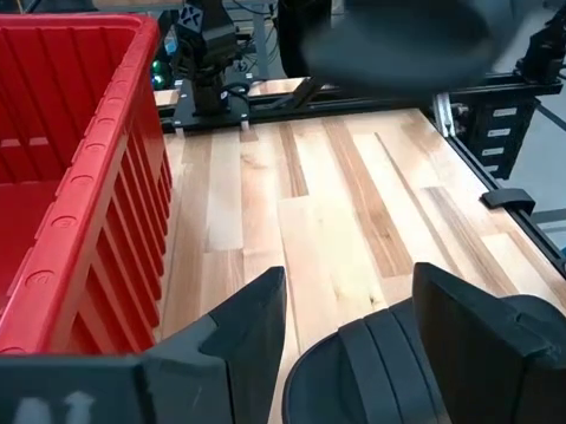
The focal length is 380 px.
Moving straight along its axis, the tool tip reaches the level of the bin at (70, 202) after 6.1 cm.
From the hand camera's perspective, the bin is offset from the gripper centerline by 0.4 cm up.
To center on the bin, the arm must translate left.
